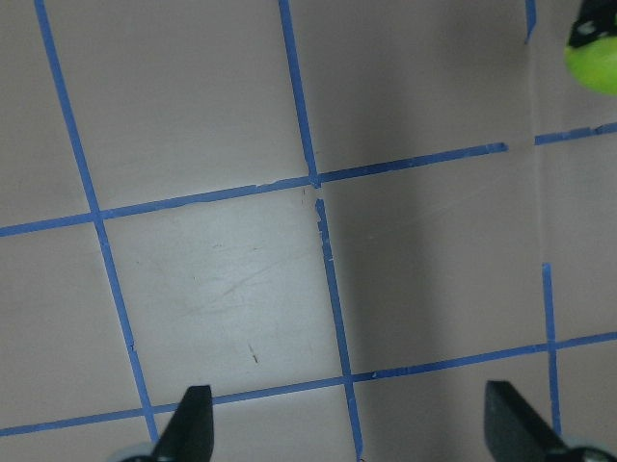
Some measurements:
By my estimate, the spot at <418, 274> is five hundred one millimetres from the camera.
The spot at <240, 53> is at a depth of four hundred fifty-one millimetres.
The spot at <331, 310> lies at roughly five hundred eight millimetres from the camera.
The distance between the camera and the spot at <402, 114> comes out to four hundred sixty-five millimetres.
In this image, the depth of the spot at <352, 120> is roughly four hundred sixty-six millimetres.
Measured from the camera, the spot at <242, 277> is four hundred ninety-nine millimetres away.
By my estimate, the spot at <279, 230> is four hundred eighty-nine millimetres from the camera.
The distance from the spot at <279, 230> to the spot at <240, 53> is one hundred eighty-seven millimetres.
